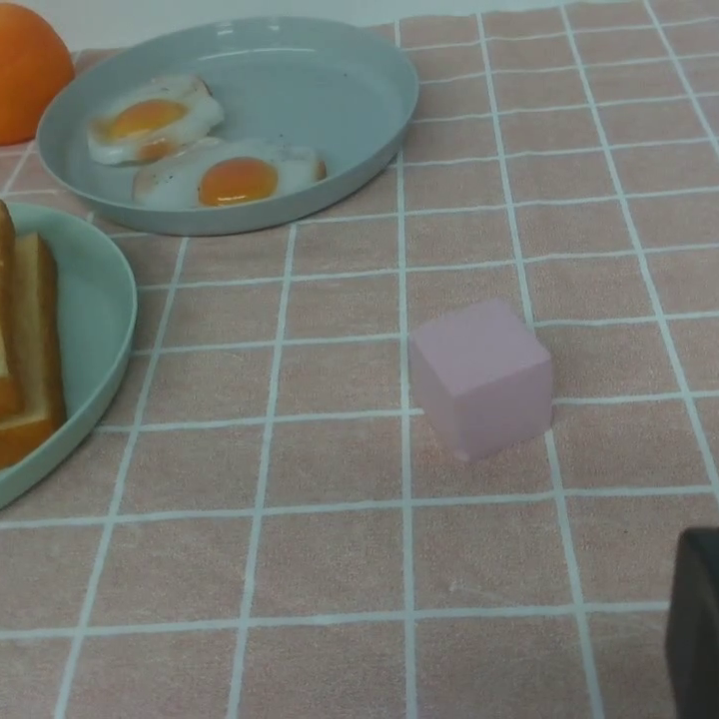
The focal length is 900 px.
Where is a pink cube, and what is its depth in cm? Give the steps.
Location: (482, 376)
Opposite edges: (455, 311), (509, 445)
Apparent size = sqrt((509 - 455)^2 + (445 - 311)^2) = 144 px
Actual size ≈ 4.7 cm
Depth = focal length * actual size / apparent size = 900 * 4.7 / 144 = 29.4 cm
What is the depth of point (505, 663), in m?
0.245
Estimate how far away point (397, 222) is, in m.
0.396
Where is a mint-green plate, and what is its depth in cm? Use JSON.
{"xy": [97, 319], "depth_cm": 35.8}
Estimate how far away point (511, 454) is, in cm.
29.6
